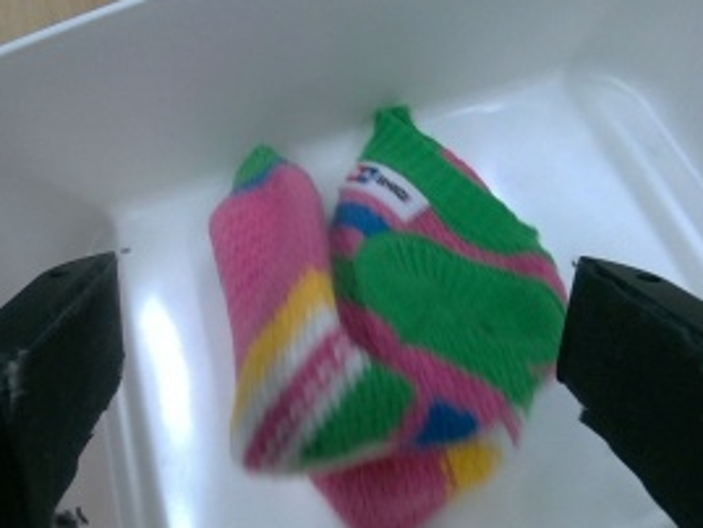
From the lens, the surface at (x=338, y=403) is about 12.9 centimetres away.
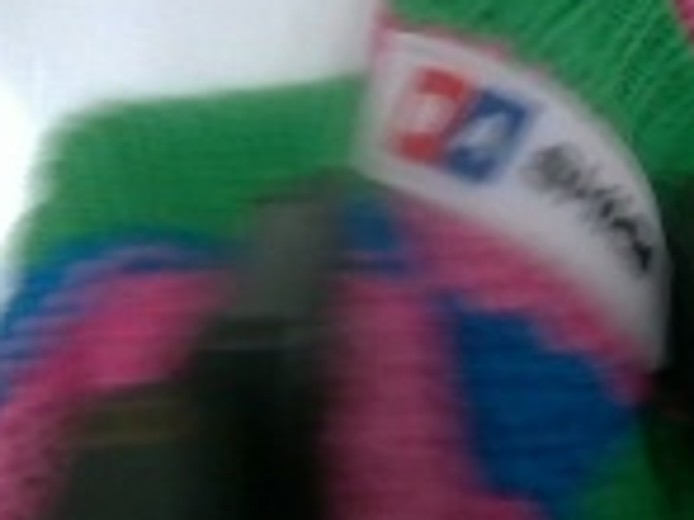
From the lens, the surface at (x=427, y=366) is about 7.7 centimetres away.
